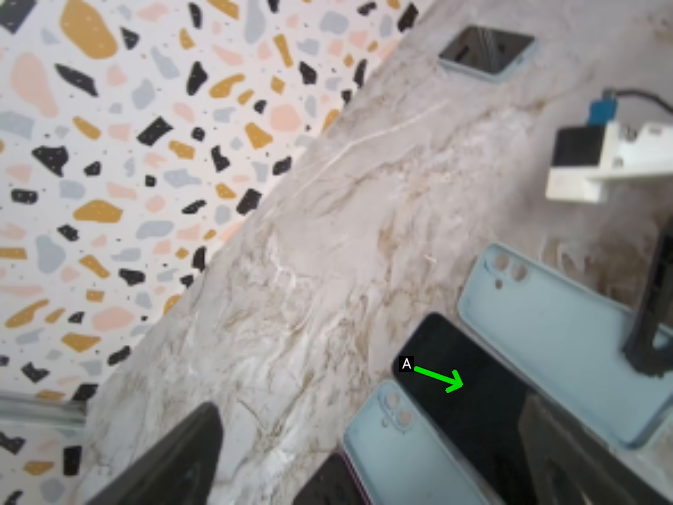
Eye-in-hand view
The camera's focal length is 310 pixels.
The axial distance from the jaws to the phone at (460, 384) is 4.8 inches.
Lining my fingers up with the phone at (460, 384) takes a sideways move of 3.1 inches to the right.
